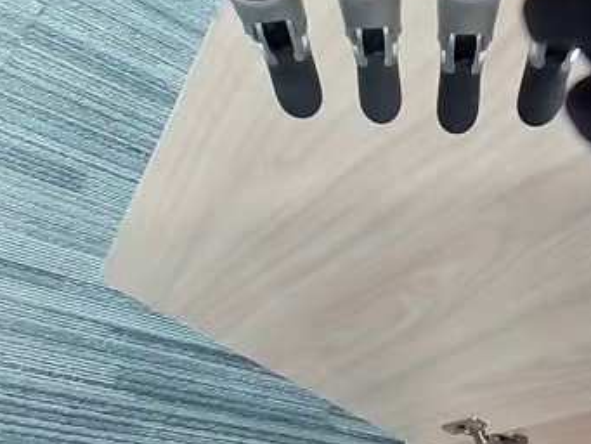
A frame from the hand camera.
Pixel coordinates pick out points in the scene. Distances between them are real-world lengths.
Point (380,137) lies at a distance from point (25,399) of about 353 mm.
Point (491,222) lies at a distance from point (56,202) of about 398 mm.
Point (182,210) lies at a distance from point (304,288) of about 90 mm.
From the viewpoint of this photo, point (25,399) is 445 mm away.
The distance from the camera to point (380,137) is 246 mm.
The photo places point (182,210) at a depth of 341 mm.
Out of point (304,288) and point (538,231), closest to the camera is point (538,231).
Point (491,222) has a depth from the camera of 261 mm.
